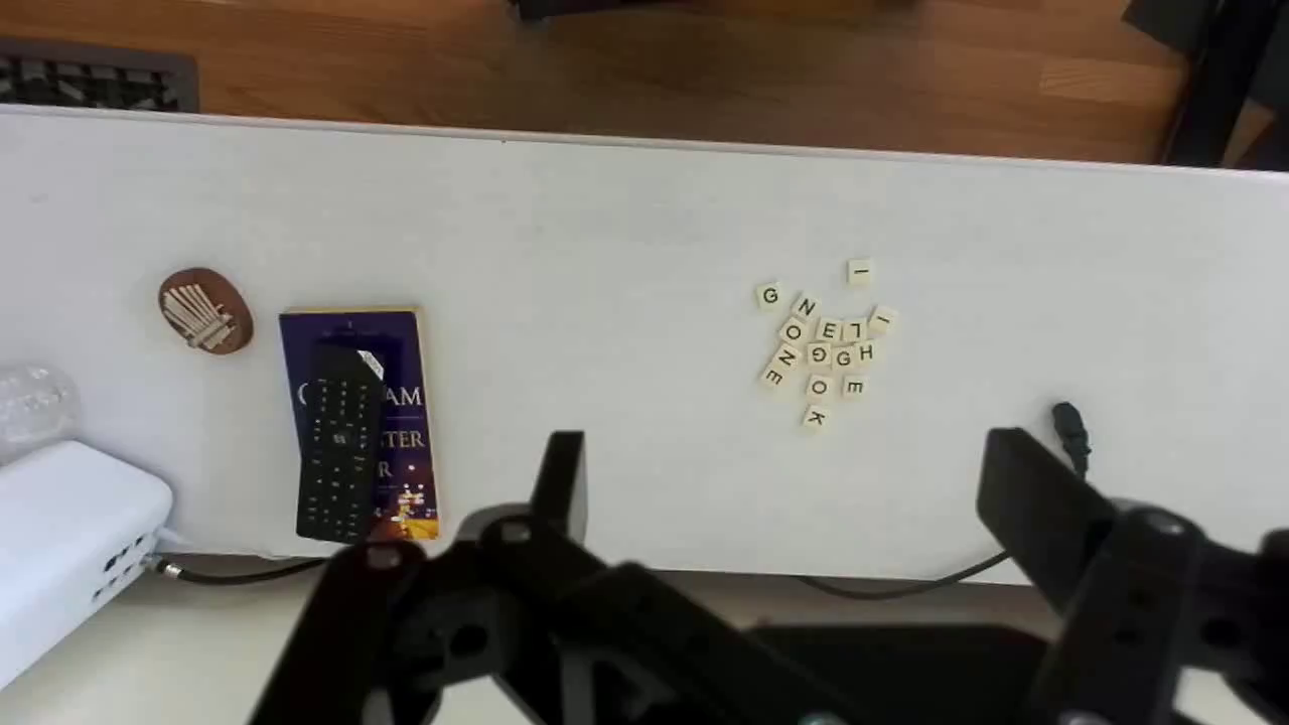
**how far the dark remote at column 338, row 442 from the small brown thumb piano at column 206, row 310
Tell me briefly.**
I'd say 0.154 metres.

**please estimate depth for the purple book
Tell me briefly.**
Looks like 0.571 metres.

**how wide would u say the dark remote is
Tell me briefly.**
Probably around 0.058 metres.

